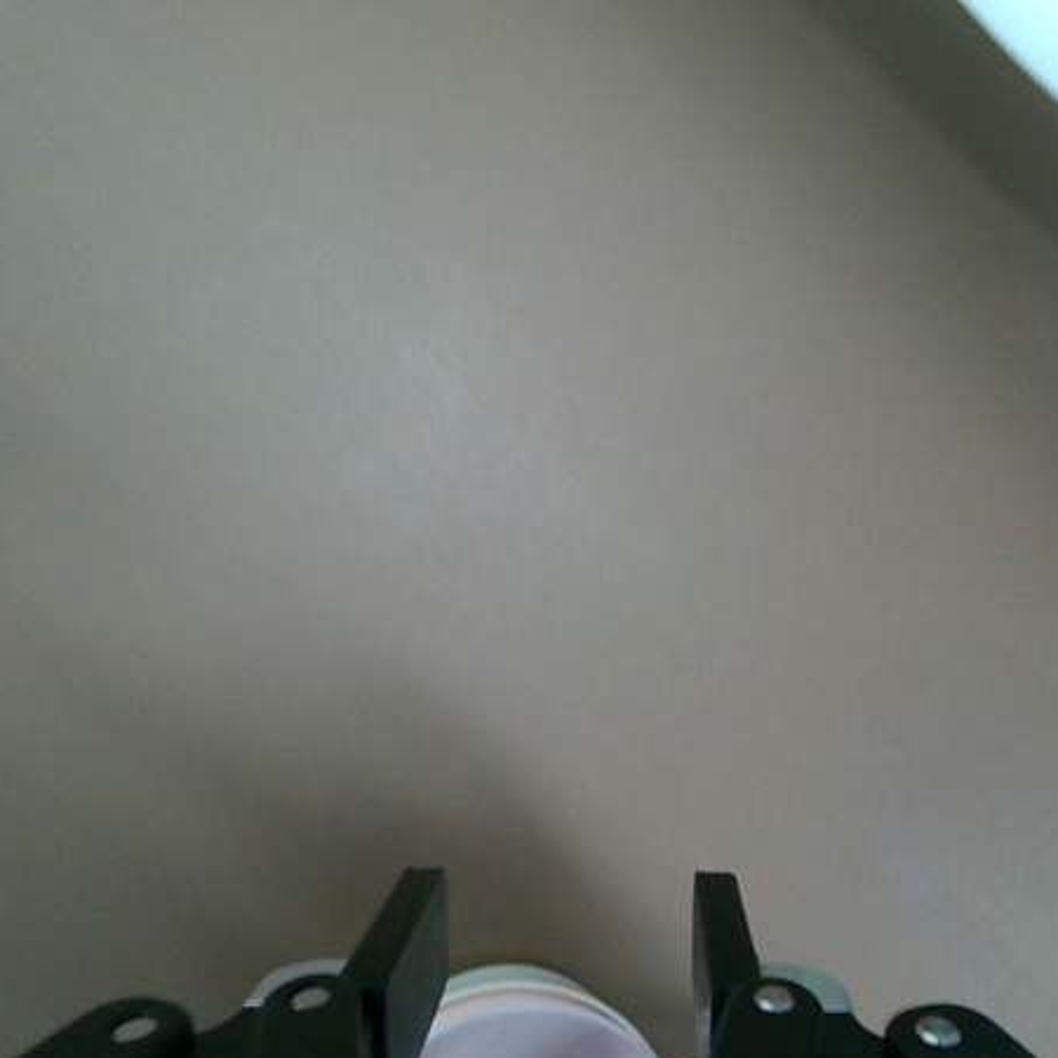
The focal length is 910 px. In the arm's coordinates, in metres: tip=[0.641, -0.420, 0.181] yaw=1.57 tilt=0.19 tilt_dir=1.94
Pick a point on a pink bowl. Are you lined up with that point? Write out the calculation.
Pink bowl: at (525, 1047)
Going straight down, the gripper lands at: (513, 730)
Error right in the image ≈ 0.000 m
Error up in the image ≈ -0.100 m
Image right, in the arm's axes = (cos(yaw), sin(yaw)) = (cos(1.57), sin(1.57)) = (0.001, 1.000)
Image up, in the arm's axes = (-sin(yaw), cos(yaw)) = (-1.000, 0.001)
Move = error right × image right + error up × image up = 0.000 × (0.001, 1.000) + (-0.100) × (-1.000, 0.001) = (0.100, 0.000) m
Goal = tip + move = (0.641, -0.420) + (0.100, 0.000) = (0.741, -0.420) m
Distance to move = √(0.100² + 0.000²) = 0.100 m
Lined up (within 0.02 m)? 0.100 ≥ 0.02, so no
